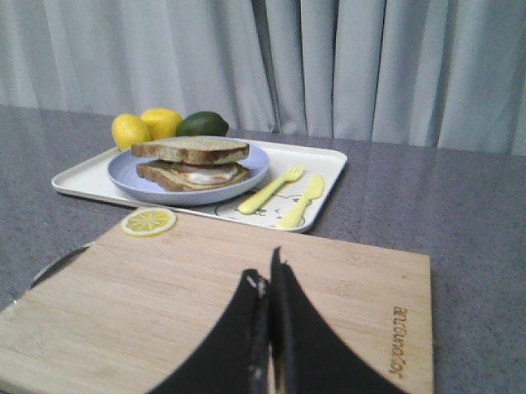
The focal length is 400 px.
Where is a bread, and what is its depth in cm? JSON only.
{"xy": [200, 151], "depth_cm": 49.6}
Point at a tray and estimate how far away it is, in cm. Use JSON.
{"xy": [86, 180], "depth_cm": 58.6}
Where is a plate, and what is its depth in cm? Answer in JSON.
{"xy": [123, 176], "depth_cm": 56.0}
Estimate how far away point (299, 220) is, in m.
0.472
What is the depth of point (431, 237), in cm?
45.4
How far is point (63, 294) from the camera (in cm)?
34.8
